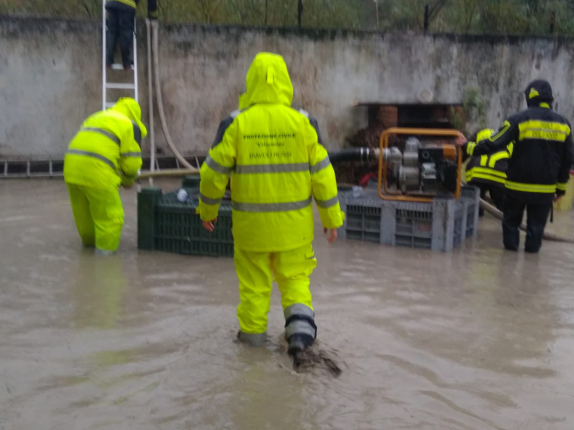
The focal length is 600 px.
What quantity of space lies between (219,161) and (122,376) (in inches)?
47.1

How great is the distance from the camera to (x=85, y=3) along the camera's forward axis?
36.1ft

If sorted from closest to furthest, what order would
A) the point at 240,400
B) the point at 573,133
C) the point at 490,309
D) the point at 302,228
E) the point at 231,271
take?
the point at 240,400 < the point at 302,228 < the point at 490,309 < the point at 231,271 < the point at 573,133

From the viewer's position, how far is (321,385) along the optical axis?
9.60ft

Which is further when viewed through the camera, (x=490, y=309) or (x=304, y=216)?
(x=490, y=309)

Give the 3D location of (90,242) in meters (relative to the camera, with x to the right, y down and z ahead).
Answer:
(-1.83, 0.26, 5.57)

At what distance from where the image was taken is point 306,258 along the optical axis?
3318 millimetres

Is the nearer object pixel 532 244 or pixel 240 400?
pixel 240 400

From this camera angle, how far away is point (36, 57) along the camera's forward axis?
9406 millimetres

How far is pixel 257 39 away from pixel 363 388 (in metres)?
8.13

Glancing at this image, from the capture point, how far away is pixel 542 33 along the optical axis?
39.1 ft

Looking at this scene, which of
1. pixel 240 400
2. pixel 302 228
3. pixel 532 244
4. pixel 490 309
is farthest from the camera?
pixel 532 244

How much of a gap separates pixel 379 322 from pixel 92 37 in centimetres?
766

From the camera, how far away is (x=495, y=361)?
10.7 ft

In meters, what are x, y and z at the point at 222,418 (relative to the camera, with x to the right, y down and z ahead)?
(-0.28, 0.89, 2.60)

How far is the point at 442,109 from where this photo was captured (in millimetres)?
9750

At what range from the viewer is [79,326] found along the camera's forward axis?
3.62 m

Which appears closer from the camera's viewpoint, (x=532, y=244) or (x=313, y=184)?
(x=313, y=184)

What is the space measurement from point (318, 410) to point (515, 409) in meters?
0.92

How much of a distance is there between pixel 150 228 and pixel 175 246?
0.96 feet

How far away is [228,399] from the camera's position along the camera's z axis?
2766mm

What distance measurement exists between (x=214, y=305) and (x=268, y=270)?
91 cm

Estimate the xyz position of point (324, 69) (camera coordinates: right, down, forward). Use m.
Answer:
(0.65, -2.50, 10.22)
